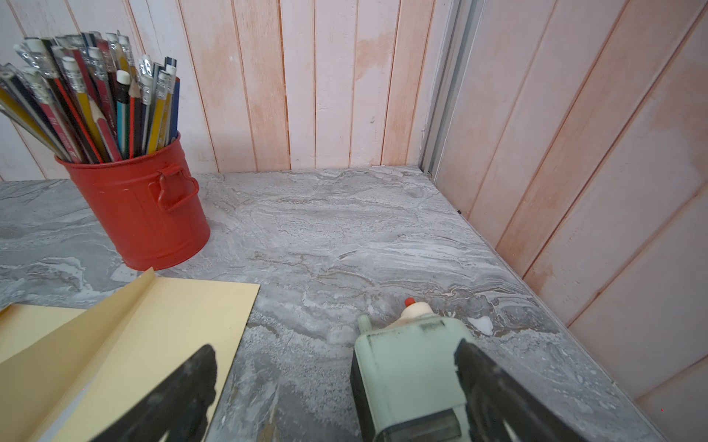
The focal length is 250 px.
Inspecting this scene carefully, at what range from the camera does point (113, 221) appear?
0.236 metres

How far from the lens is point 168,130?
22.6cm

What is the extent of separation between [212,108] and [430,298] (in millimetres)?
426

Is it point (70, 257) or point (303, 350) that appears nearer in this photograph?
point (303, 350)

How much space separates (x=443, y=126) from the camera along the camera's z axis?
1.525 feet

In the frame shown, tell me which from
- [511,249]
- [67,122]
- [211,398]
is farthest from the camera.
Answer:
[511,249]

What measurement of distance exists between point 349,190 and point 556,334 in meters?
0.300

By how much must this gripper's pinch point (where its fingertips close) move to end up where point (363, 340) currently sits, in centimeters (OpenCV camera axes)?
(1.5, 2.4, 6.5)

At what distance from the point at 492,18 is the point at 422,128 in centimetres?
17.3

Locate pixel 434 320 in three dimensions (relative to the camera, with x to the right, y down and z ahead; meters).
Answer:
(0.066, 0.066, 0.172)

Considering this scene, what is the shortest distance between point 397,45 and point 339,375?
439 mm

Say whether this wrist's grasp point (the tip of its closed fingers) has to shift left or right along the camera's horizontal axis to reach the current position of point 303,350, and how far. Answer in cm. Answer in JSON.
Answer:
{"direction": "left", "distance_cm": 3.1}

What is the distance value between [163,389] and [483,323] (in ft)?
0.818

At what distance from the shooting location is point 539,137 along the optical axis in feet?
0.983

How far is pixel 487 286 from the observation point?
0.868ft

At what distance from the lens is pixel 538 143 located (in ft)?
0.989

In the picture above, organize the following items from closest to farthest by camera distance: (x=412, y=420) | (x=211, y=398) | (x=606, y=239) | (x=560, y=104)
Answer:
(x=211, y=398), (x=412, y=420), (x=606, y=239), (x=560, y=104)

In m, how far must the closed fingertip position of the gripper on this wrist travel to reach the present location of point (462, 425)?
0.084

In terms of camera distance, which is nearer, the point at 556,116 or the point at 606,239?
the point at 606,239

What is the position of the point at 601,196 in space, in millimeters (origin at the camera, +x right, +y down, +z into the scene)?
(253, -19, 237)

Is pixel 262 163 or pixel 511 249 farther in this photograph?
pixel 262 163

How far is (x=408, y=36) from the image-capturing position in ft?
1.295

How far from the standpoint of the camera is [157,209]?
23.6cm

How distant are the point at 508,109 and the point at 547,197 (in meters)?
0.131

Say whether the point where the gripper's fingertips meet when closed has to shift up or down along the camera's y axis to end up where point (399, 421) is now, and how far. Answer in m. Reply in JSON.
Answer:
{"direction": "down", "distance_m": 0.045}

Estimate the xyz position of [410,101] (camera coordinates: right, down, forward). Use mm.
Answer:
(128, -199, 449)

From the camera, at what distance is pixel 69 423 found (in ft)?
0.536
